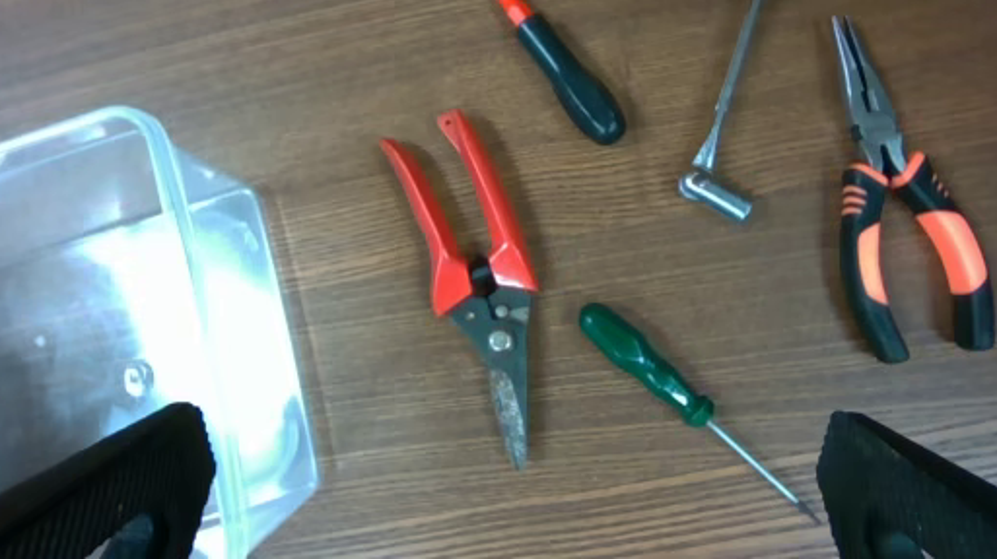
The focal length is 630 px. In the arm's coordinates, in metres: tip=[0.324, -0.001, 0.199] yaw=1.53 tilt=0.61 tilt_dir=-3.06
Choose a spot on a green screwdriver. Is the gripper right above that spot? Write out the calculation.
Green screwdriver: pixel (607, 328)
Spot straight below the gripper: (550, 359)
Error right in the image ~ 0.026 m
Error up in the image ~ 0.014 m
Image right, in the arm's axes = (cos(yaw), sin(yaw)) = (cos(1.53), sin(1.53)) = (0.041, 0.999)
Image up, in the arm's axes = (-sin(yaw), cos(yaw)) = (-0.999, 0.041)
Move = error right * image right + error up * image up = 0.026 * (0.041, 0.999) + 0.014 * (-0.999, 0.041) = (-0.013, 0.027) m
Goal = tip + move = (0.324, -0.001) + (-0.013, 0.027) = (0.311, 0.026) m
Distance to move = sqrt((-0.013)**2 + 0.027**2) = 0.030 m
Lined up (within 0.02 m)? 0.030 >= 0.02, so no
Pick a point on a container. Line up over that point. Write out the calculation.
Container: pixel (88, 295)
Spot straight below the gripper: (550, 359)
Error right in the image ~ -0.246 m
Error up in the image ~ 0.028 m
Image right, in the arm's axes = (cos(yaw), sin(yaw)) = (cos(1.53), sin(1.53)) = (0.041, 0.999)
Image up, in the arm's axes = (-sin(yaw), cos(yaw)) = (-0.999, 0.041)
Move = error right * image right + error up * image up = -0.246 * (0.041, 0.999) + 0.028 * (-0.999, 0.041) = (-0.038, -0.245) m
Goal = tip + move = (0.324, -0.001) + (-0.038, -0.245) = (0.286, -0.246) m
Distance to move = sqrt((-0.038)**2 + (-0.245)**2) = 0.248 m
Lined up to begin with (within 0.02 m)? 0.248 >= 0.02, so no
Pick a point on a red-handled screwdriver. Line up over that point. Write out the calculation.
Red-handled screwdriver: pixel (589, 103)
Spot straight below the gripper: (550, 359)
Error right in the image ~ 0.019 m
Error up in the image ~ 0.121 m
Image right, in the arm's axes = (cos(yaw), sin(yaw)) = (cos(1.53), sin(1.53)) = (0.041, 0.999)
Image up, in the arm's axes = (-sin(yaw), cos(yaw)) = (-0.999, 0.041)
Move = error right * image right + error up * image up = 0.019 * (0.041, 0.999) + 0.121 * (-0.999, 0.041) = (-0.120, 0.024) m
Goal = tip + move = (0.324, -0.001) + (-0.120, 0.024) = (0.204, 0.023) m
Distance to move = sqrt((-0.120)**2 + 0.024**2) = 0.122 m
Lined up to begin with (within 0.02 m)? 0.122 >= 0.02, so no
